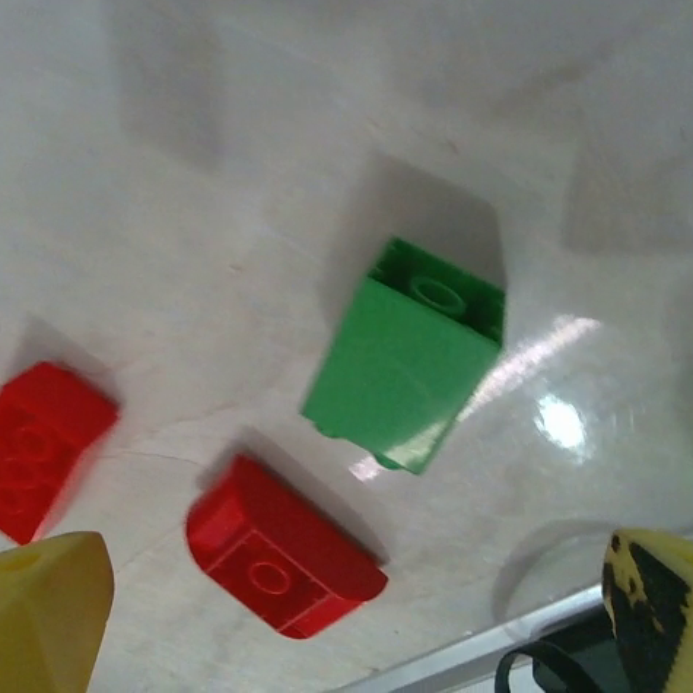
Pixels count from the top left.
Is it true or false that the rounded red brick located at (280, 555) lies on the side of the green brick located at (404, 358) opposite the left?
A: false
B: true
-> A
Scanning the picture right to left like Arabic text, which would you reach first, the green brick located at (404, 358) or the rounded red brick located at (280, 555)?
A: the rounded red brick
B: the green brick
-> B
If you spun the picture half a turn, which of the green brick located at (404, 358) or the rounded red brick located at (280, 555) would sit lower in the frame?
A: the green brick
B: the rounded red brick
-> A
